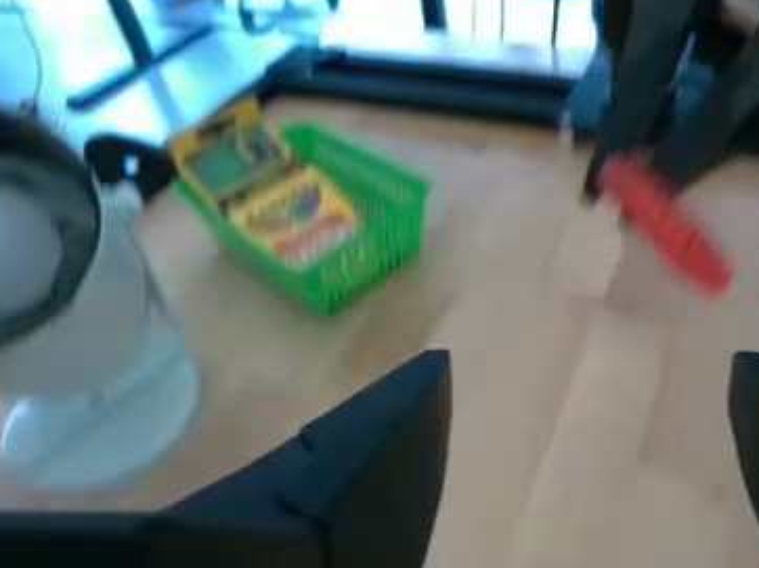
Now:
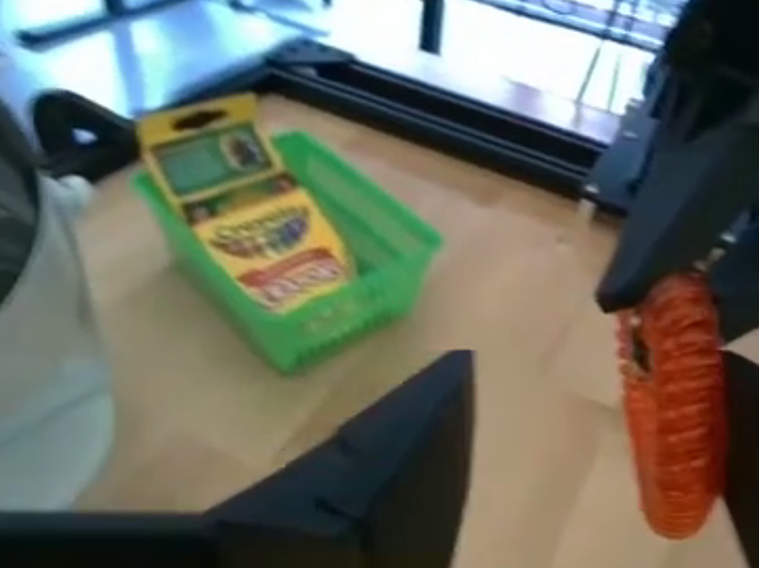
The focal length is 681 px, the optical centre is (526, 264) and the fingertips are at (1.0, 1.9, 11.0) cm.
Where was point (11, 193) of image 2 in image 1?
[80, 210]
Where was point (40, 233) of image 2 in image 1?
[103, 234]
